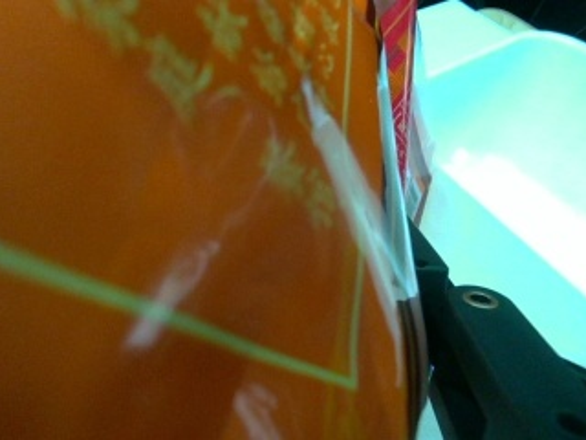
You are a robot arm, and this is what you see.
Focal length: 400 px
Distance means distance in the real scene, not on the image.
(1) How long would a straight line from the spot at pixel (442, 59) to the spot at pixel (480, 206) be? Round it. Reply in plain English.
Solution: Somewhere around 18 centimeters.
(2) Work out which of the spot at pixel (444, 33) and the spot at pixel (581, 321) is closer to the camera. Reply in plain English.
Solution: Closer: the spot at pixel (581, 321)
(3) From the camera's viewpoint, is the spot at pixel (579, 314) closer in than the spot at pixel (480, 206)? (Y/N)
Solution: Y
